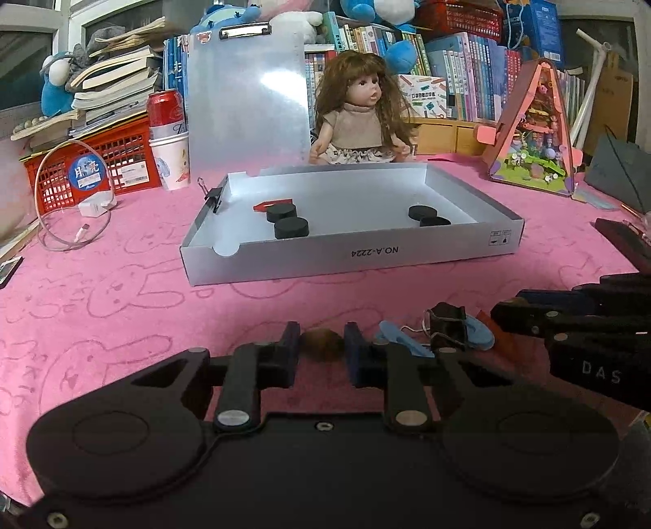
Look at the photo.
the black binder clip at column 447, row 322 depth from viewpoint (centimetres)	15.7
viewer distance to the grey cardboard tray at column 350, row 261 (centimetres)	23.3
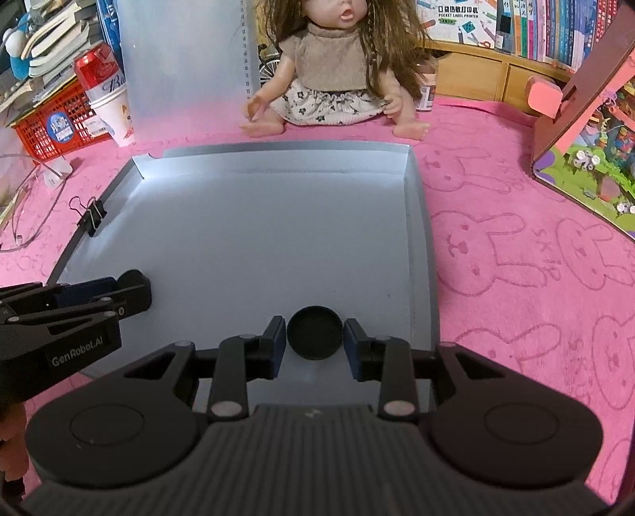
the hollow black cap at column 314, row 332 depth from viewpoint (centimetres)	17.3
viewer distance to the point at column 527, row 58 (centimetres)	27.8
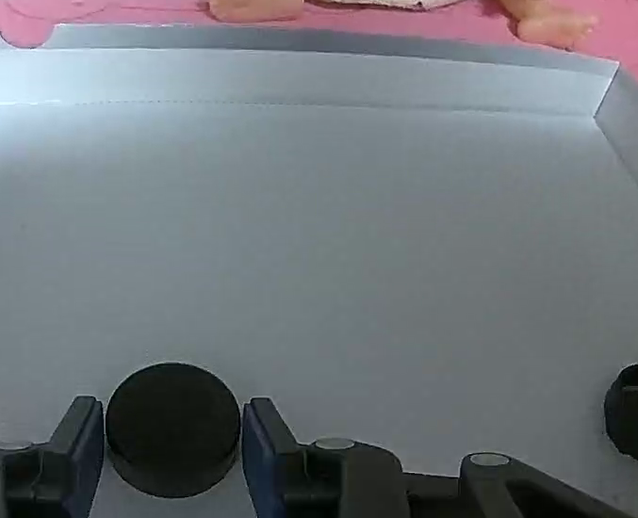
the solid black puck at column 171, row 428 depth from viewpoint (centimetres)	16.4
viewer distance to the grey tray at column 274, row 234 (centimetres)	22.9
